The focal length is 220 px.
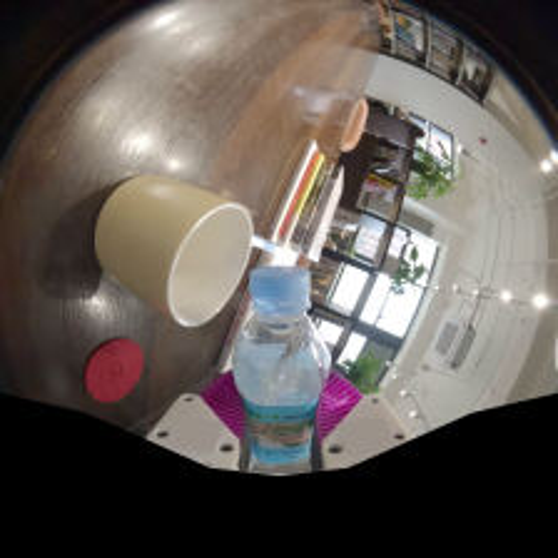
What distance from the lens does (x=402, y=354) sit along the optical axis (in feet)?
16.37

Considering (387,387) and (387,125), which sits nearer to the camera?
(387,125)

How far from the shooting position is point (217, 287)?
0.523 feet

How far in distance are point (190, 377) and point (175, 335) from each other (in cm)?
13.8

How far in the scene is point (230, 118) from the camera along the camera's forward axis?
17.6 cm

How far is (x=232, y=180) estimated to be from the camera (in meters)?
0.24

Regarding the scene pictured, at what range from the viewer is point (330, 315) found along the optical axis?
1.53 metres

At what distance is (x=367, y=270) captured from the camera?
57.43 inches

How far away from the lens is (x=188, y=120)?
13.4cm

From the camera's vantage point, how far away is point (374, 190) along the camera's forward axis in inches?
60.74

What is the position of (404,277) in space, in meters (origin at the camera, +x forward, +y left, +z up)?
(1.581, -1.027, 0.005)

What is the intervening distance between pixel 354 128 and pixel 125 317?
1.06 meters

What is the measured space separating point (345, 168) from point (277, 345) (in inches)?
68.54

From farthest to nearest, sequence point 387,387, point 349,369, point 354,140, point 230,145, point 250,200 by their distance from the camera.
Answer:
point 387,387 > point 349,369 > point 354,140 > point 250,200 > point 230,145

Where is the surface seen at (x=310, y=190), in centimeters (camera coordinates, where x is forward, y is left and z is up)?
(44.2, -6.6, 19.0)

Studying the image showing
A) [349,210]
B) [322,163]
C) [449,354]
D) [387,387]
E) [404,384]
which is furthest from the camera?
[387,387]

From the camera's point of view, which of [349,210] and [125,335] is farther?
[349,210]

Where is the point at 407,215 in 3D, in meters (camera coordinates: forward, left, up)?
(5.219, -3.610, 1.780)

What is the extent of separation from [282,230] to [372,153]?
1.54 meters

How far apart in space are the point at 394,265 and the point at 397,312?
15.143ft

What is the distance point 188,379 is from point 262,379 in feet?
1.03

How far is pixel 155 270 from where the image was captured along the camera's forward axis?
9.1cm

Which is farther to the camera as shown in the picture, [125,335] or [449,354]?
[449,354]
